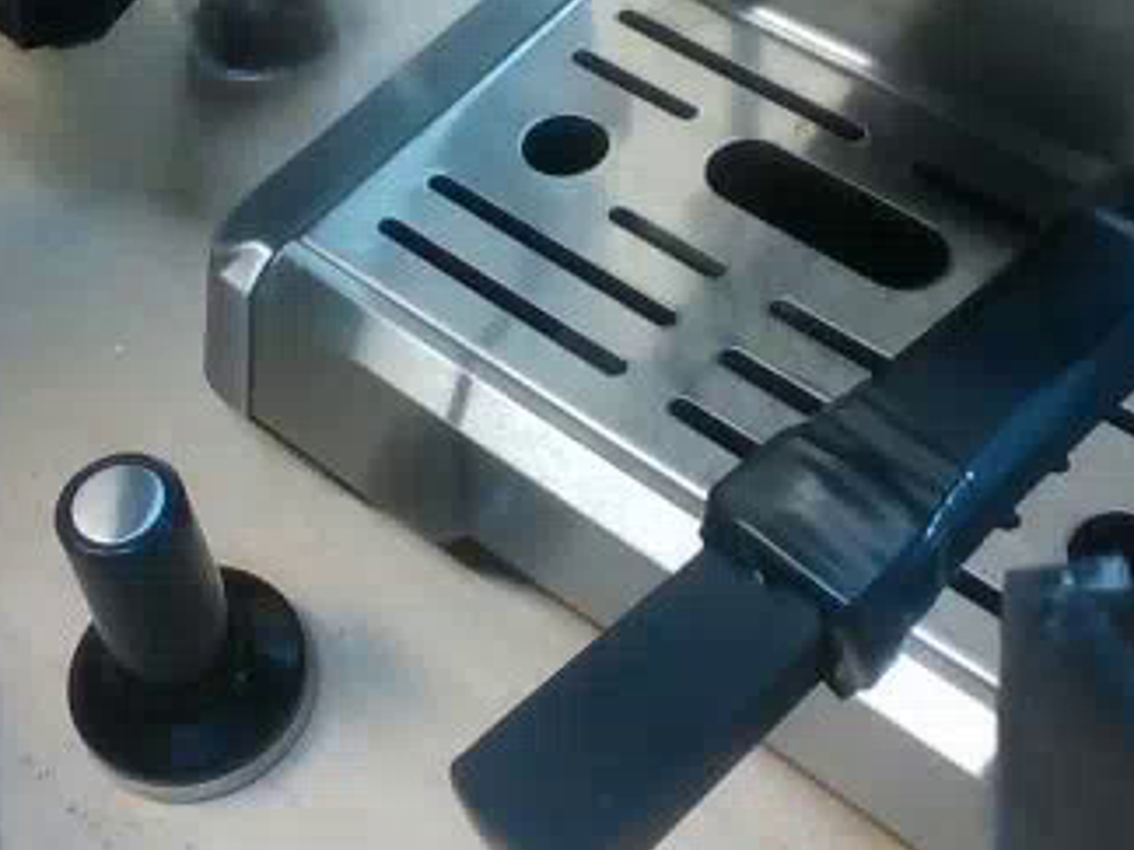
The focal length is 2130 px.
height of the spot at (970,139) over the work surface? About 2.2 inches
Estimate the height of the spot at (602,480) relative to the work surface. About 2.1 inches
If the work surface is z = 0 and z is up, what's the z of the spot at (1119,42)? About 3.6 inches
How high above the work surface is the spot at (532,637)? About 0.0 inches
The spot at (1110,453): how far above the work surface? About 2.2 inches
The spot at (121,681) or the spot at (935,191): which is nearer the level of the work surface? The spot at (121,681)
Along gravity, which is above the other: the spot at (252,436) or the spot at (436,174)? The spot at (436,174)
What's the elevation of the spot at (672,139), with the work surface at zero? About 2.2 inches
